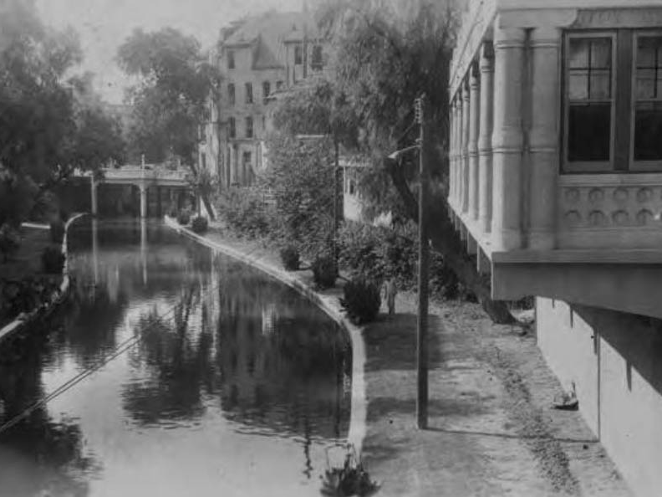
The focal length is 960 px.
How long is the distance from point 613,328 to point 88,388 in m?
13.3

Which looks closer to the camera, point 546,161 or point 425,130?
point 546,161

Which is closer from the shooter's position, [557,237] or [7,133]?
[557,237]

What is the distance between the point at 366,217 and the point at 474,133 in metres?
21.3

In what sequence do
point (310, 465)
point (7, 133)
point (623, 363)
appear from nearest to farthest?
point (623, 363) < point (310, 465) < point (7, 133)

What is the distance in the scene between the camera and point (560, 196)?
9828 mm

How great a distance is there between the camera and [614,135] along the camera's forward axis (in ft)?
32.2

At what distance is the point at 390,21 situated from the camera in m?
27.0

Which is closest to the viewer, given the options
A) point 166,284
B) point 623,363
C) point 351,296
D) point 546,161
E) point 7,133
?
point 546,161

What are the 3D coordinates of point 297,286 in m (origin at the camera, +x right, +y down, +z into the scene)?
(-1.43, 1.61, 40.73)

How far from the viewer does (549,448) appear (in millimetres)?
15434

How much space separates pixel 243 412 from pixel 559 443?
717cm

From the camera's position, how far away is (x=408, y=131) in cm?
2837

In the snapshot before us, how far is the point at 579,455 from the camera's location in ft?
49.0

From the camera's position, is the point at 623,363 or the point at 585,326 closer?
the point at 623,363

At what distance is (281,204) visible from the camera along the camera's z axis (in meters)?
47.8

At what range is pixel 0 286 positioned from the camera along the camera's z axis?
37.0 m

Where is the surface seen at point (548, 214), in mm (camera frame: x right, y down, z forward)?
(2186, -340, 9754)

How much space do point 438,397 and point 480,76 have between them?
7.57 metres

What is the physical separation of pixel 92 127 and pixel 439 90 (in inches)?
1358

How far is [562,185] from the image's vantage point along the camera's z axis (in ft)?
32.2

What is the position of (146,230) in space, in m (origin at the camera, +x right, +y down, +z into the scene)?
(-15.06, -1.47, 78.41)

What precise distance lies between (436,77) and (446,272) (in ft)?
23.9
